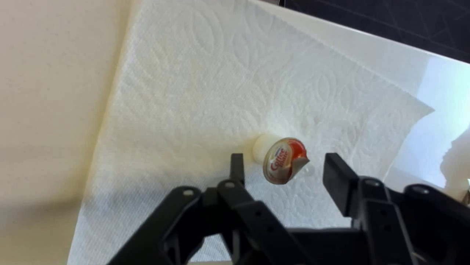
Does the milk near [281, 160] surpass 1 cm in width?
Yes.
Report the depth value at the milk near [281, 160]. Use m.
0.171
